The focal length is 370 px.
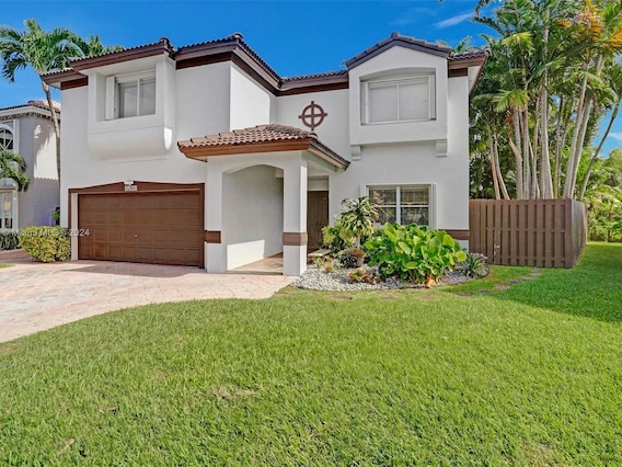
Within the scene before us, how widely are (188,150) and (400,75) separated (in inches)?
310

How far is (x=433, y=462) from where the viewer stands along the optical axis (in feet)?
9.13

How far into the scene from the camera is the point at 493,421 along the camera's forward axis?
3.25m

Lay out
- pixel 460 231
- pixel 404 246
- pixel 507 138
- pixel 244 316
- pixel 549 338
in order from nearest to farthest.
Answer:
pixel 549 338
pixel 244 316
pixel 404 246
pixel 460 231
pixel 507 138

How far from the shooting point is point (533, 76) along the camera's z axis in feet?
44.2

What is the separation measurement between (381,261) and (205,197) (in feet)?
20.2

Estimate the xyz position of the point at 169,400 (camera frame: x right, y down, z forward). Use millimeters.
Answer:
(-1380, 1621, 3506)

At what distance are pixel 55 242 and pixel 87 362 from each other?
37.5 feet

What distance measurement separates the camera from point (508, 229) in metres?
12.6

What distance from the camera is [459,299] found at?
750 centimetres

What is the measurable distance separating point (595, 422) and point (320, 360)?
2.63 meters

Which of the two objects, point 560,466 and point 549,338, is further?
point 549,338

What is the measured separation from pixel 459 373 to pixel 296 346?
1962 mm

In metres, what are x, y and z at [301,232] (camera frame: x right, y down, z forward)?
(-0.28, -0.02, 10.55)

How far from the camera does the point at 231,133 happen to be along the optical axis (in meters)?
11.4

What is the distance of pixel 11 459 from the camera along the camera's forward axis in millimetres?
2712

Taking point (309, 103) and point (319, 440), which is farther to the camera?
point (309, 103)

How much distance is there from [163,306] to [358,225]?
624 centimetres

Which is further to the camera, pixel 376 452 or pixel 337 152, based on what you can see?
pixel 337 152

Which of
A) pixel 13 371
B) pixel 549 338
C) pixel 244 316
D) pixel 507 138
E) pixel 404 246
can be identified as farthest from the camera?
pixel 507 138

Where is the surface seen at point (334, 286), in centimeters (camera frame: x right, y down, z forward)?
(57, 130, 900)

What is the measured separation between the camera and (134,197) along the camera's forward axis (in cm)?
1330

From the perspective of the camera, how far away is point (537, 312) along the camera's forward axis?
6.48m
